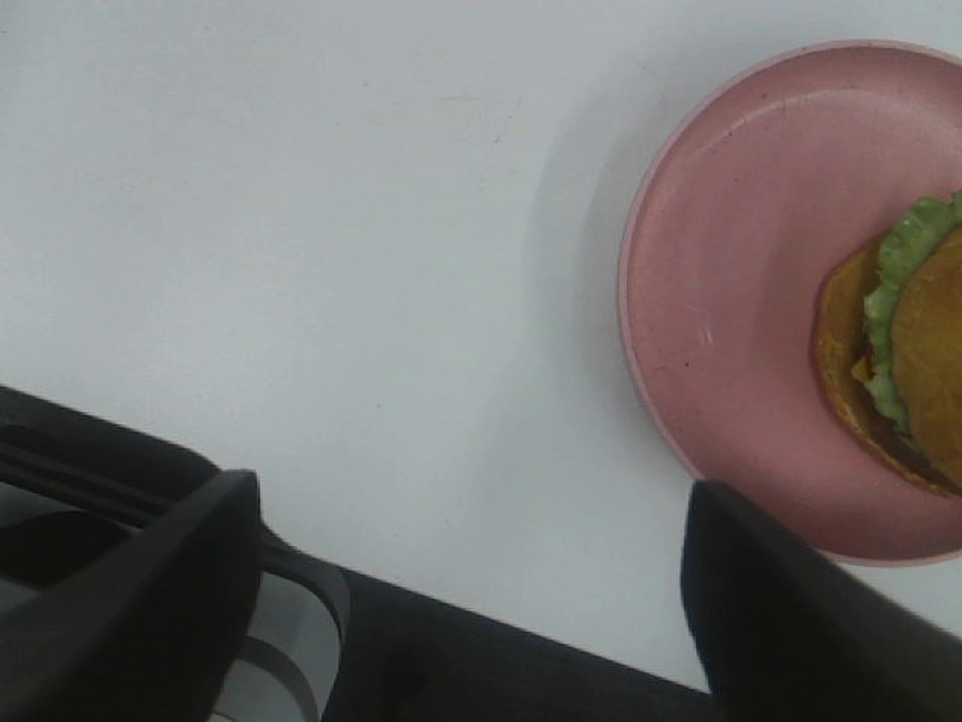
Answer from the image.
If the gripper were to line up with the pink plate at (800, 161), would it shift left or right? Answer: right
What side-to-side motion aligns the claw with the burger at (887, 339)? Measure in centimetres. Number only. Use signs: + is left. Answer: -14.3
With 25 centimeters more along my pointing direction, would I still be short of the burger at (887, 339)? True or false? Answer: false
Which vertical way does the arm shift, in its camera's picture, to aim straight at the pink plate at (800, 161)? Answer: up
